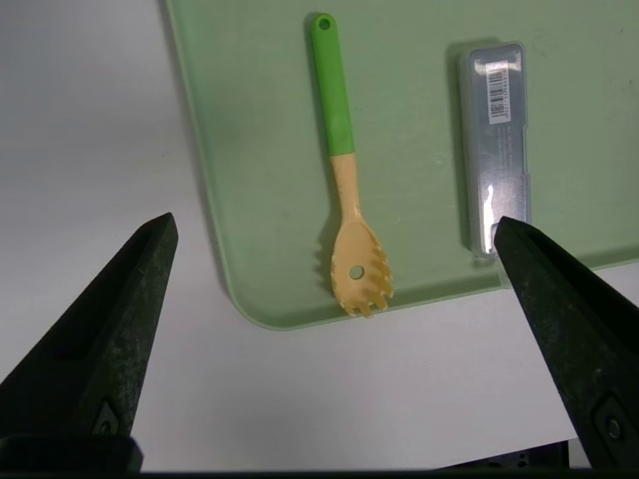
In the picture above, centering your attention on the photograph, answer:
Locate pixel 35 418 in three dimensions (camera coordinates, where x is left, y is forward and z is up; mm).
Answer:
(43, 62, -27)

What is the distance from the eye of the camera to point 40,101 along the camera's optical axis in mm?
232

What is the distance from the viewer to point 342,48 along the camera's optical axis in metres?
0.25

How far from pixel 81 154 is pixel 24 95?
1.65 inches

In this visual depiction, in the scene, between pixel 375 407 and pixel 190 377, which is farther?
pixel 375 407

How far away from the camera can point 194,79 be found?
239mm

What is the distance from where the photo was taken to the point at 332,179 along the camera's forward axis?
26.2 cm

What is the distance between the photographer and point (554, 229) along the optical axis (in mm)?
289

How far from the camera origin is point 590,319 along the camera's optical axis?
0.09 meters

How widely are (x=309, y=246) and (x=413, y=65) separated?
124 mm

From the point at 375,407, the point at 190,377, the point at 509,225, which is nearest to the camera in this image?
the point at 509,225

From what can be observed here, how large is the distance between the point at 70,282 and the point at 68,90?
0.11 meters

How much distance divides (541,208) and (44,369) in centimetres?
29.1

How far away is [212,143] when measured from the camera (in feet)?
0.81

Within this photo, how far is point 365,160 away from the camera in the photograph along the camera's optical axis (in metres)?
0.26

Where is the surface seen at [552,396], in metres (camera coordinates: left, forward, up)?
(-0.171, 0.319, -0.115)

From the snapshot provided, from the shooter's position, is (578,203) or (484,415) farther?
(484,415)

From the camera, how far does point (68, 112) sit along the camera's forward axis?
0.23 metres

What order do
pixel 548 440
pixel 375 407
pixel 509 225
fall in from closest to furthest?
pixel 509 225, pixel 375 407, pixel 548 440

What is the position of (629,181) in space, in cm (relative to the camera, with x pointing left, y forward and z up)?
(-20.4, 28.9, 3.8)

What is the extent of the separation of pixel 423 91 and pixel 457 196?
0.07m

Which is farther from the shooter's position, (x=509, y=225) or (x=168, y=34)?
(x=168, y=34)

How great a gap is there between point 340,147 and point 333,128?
0.037 feet
